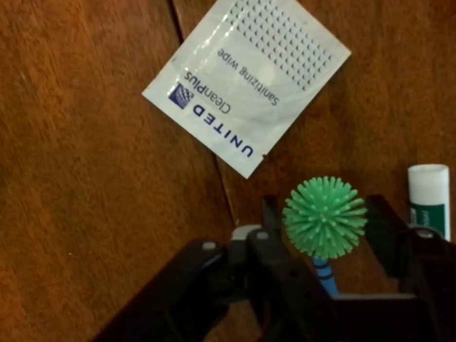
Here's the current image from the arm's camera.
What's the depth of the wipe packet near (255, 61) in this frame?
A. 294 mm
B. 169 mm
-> B
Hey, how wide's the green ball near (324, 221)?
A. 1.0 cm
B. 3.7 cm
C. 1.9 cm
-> B
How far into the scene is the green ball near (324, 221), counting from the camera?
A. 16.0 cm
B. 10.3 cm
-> A
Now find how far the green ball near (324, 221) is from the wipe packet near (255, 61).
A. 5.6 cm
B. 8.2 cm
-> B
